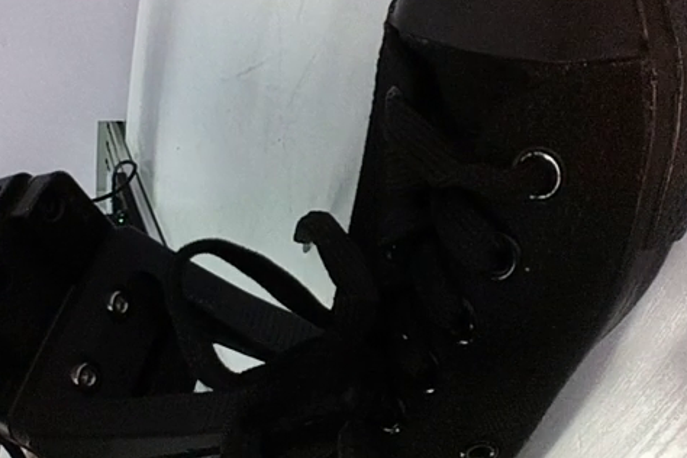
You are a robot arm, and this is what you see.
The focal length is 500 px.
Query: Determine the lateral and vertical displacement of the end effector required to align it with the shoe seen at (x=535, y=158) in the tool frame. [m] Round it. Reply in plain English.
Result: Correction is 0.04 meters to the right and 0.06 meters up.
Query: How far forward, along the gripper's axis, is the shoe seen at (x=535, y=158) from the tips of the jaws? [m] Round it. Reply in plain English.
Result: Something like 0.01 meters.
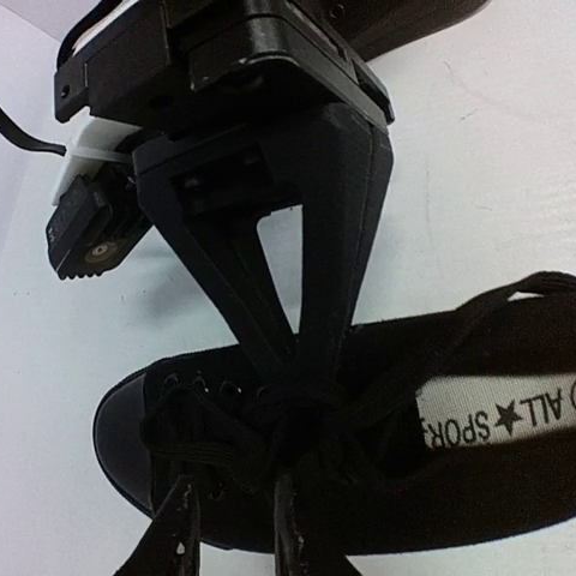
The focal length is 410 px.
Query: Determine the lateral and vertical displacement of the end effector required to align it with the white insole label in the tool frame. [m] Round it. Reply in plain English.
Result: Correction is 0.07 meters to the right and 0.00 meters up.
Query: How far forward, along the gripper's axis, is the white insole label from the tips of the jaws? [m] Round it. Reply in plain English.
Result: Something like 0.02 meters.
